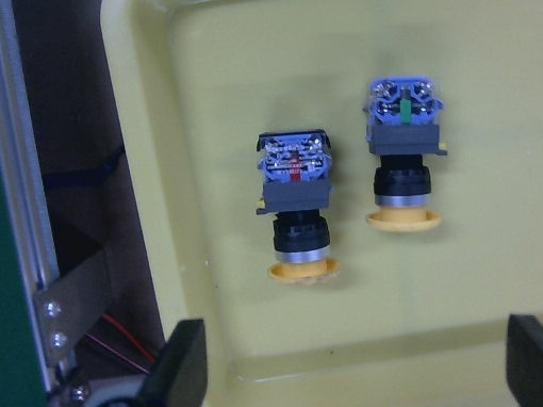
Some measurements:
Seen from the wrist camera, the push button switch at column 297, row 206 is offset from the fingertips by 2 centimeters left.
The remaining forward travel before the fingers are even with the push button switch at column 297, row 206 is 8 centimeters.
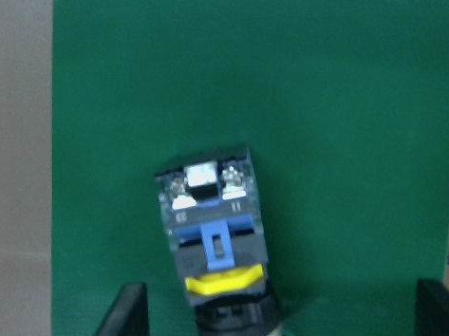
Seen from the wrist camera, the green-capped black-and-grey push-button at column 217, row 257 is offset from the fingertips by 2 centimeters left.
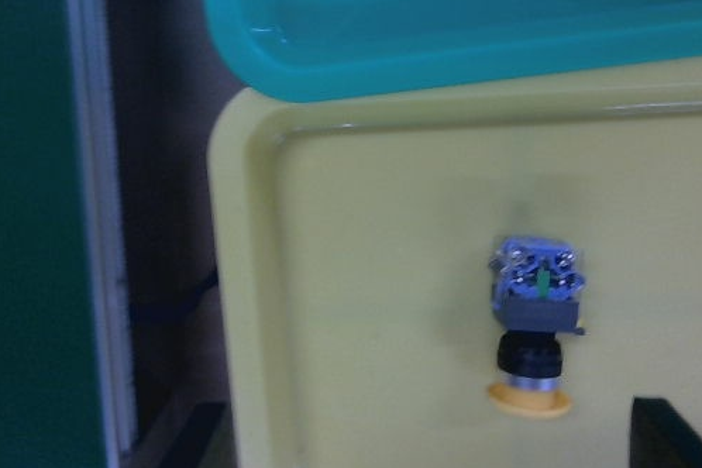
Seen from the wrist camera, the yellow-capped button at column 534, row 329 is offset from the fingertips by 5 centimeters right.
